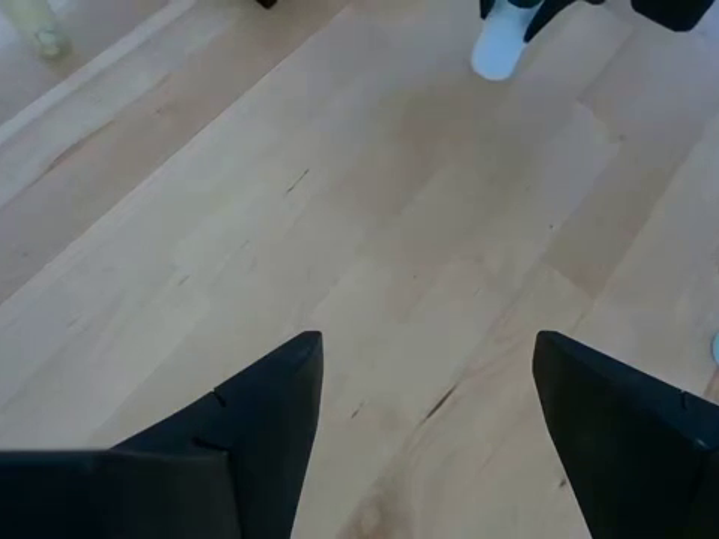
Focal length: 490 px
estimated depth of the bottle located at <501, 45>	13.4 inches
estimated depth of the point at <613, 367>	3.2 inches
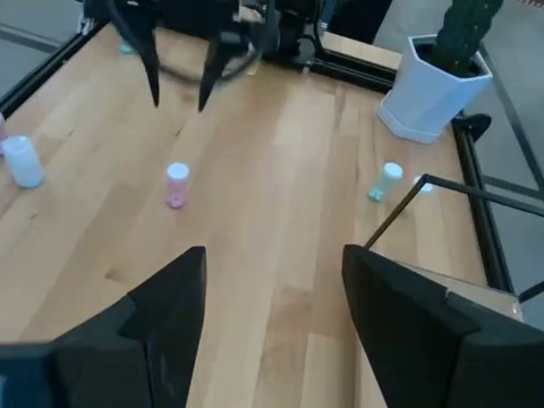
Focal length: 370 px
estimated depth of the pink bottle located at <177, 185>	17.2 inches
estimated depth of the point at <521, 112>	106.2 inches
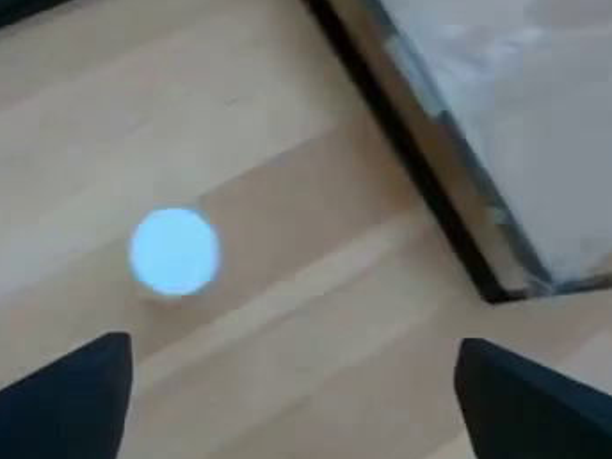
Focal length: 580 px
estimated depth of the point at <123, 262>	8.8 inches
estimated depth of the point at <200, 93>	9.7 inches
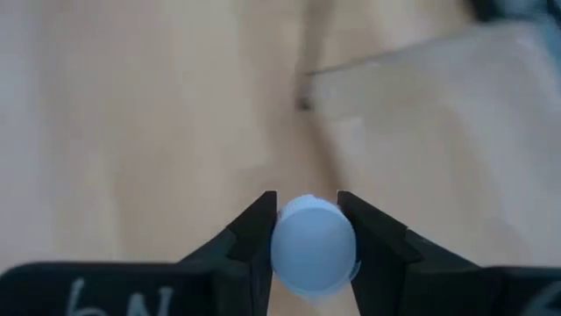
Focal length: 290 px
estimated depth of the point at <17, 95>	10.5 inches
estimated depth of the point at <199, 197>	9.7 inches
